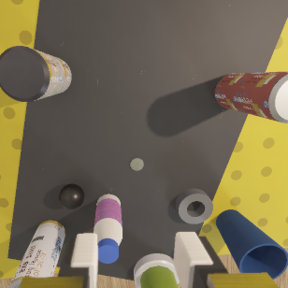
How far does the can at (x=31, y=74) lie from the point of view of this shot, in inches? Roughly is fine.
8 inches
How far does the spot at (x=219, y=132) lie from the point of view of this shot, in inches? Roughly is fine.
16 inches
How far does the spot at (x=128, y=194) lie from the point of view of this shot, in inches? Roughly is fine.
16 inches
How far does the cup at (x=249, y=239) lie from the point of view of this shot, in inches? Roughly is fine.
14 inches
How far does the bottle at (x=109, y=228) lie from the point of view of this shot, in inches? Roughly is fine.
12 inches
How far does the coin at (x=136, y=164) lie from the point of view of this shot, in inches? Roughly is fine.
15 inches
Which is farther out, the spot at (x=237, y=271) or the ball at (x=71, y=197)?
The spot at (x=237, y=271)
What distance separates the spot at (x=258, y=88) from the camera, in inches? Roughly is fine.
11 inches
